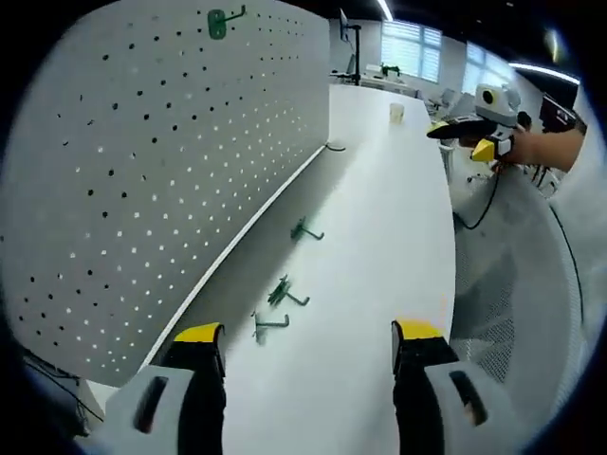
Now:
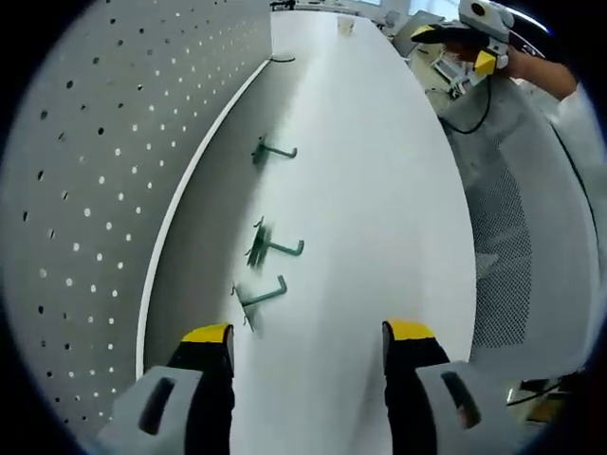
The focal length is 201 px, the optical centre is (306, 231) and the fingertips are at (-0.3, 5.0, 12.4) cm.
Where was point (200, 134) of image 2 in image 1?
[250, 213]
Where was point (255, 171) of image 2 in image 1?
[291, 243]
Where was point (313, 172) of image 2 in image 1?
[335, 251]
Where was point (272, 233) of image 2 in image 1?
[291, 287]
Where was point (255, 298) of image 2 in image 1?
[266, 323]
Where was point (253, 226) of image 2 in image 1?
[279, 279]
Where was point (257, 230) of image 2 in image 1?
[280, 282]
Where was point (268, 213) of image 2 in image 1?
[292, 274]
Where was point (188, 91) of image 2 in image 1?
[245, 174]
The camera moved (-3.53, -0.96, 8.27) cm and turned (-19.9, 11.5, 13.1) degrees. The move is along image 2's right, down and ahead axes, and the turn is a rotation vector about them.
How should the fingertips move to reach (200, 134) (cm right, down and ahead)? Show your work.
In image 1: (250, 213)
Lens distortion: too large to triangulate
Depth by eye ≈ 20.4 cm
Right of the camera ≈ -13.2 cm
Down from the camera ≈ -12.1 cm
Offset = (right, down, depth) - fingertips = (-13.2, -12.1, 20.4) - (-0.3, 5.0, 12.4) = (-12.9, -17.1, 8.0) cm
Is that point where the fingertips would close? no
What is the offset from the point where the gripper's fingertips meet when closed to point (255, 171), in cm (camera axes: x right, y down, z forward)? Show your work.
In image 1: (291, 243)
Lens distortion: too large to triangulate
Depth by eye ≈ 20.6 cm
Right of the camera ≈ -5.5 cm
Down from the camera ≈ -6.5 cm
Offset = (right, down, depth) - fingertips = (-5.5, -6.5, 20.6) - (-0.3, 5.0, 12.4) = (-5.2, -11.5, 8.2) cm
Is that point where the fingertips would close? no
